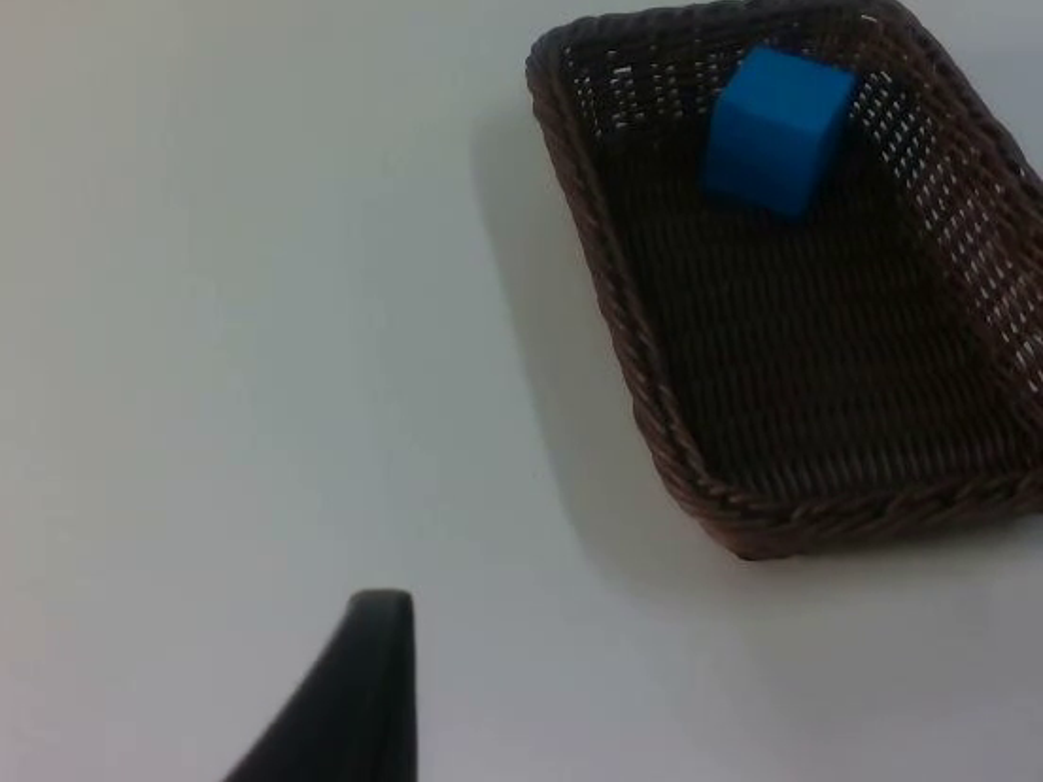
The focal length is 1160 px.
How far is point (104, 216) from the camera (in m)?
0.583
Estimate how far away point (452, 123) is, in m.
0.624
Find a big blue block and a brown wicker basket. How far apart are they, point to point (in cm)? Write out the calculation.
Big blue block: at (785, 102), depth ~ 51.9 cm
Brown wicker basket: at (836, 371), depth ~ 49.3 cm
Difference in the image plane ~ 12.0 cm
Depth difference = 51.9 - 49.3 = 2.6 cm
Straight-line distance = sqrt(difference in the image plane**2 + depth difference**2) = sqrt(12.0**2 + 2.6**2) = 12.3 cm
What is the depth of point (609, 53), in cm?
56.4
